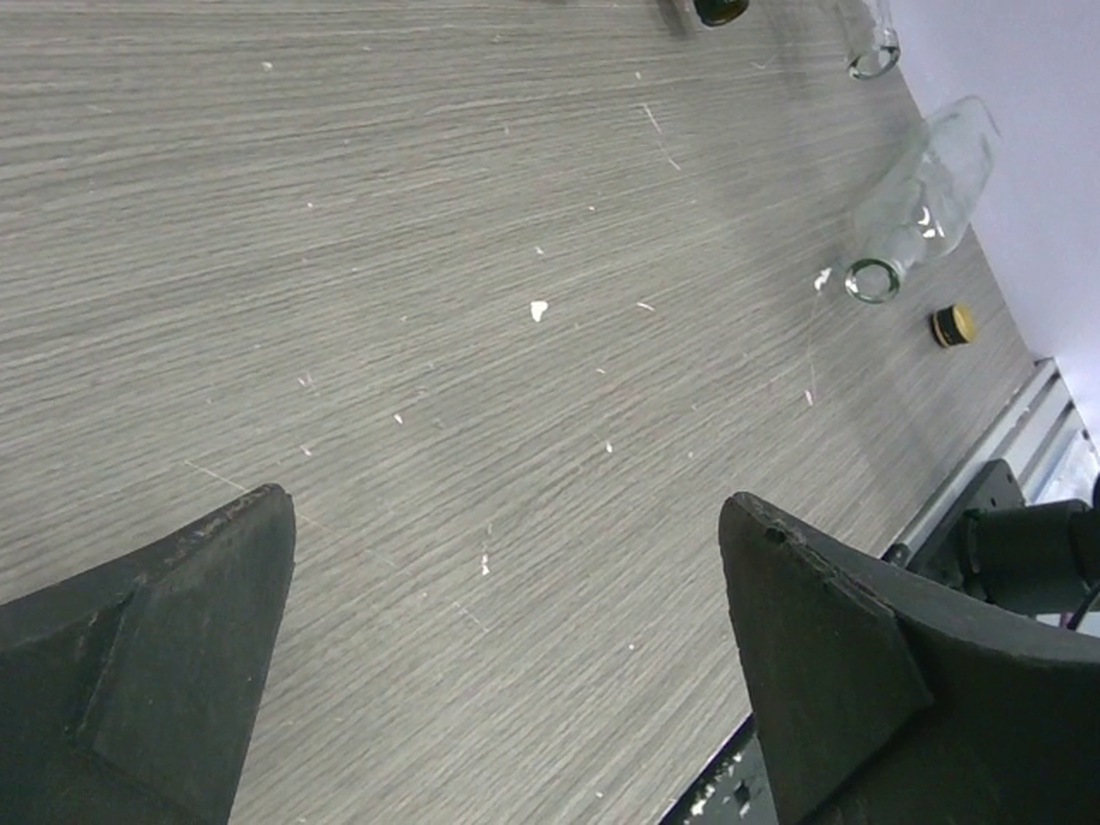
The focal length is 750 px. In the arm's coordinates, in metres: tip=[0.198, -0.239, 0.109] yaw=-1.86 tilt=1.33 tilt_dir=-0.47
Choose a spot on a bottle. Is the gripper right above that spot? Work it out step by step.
Bottle: at (915, 210)
Where the gripper would land: (320, 578)
Gap right in the image ≈ 0.323 m
Gap up in the image ≈ 0.245 m
Image right, in the arm's axes = (cos(yaw), sin(yaw)) = (cos(-1.86), sin(-1.86)) = (-0.285, -0.958)
Image up, in the arm's axes = (-sin(yaw), cos(yaw)) = (0.958, -0.285)
Move = gap right × image right + gap up × image up = 0.323 × (-0.285, -0.958) + 0.245 × (0.958, -0.285) = (0.143, -0.379) m
Goal = tip + move = (0.198, -0.239) + (0.143, -0.379) = (0.341, -0.618) m
Distance to move = √(0.143² + (-0.379)²) = 0.405 m
Lined up (within 0.02 m)? 0.405 ≥ 0.02, so no
